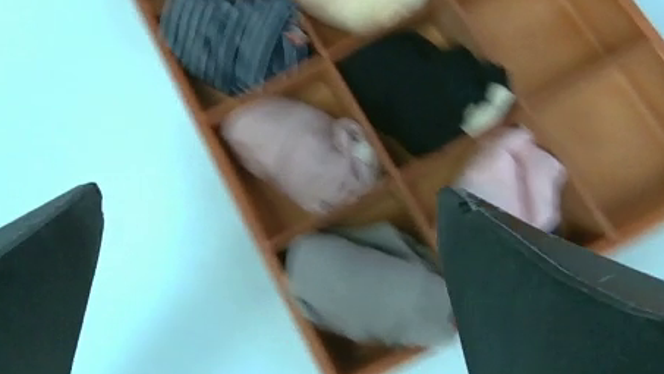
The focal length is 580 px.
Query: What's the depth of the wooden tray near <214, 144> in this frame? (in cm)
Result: 35 centimeters
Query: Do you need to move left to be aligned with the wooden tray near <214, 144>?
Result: yes
